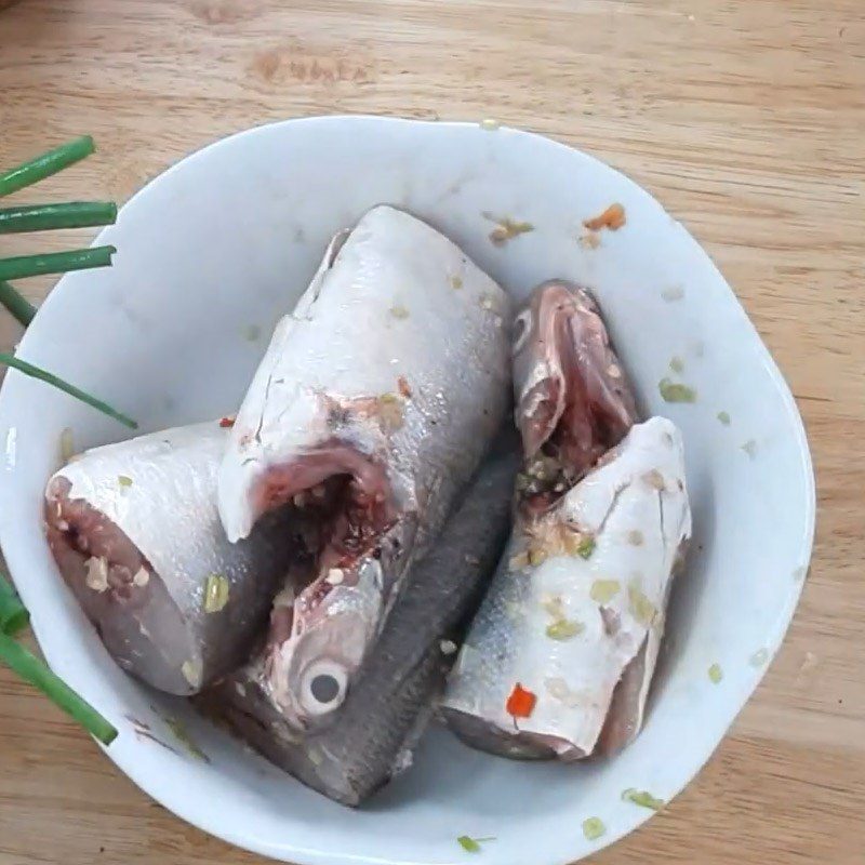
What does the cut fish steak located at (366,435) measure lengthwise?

12.1cm.

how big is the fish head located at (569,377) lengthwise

4.8cm.

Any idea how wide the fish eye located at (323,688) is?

1.3cm.

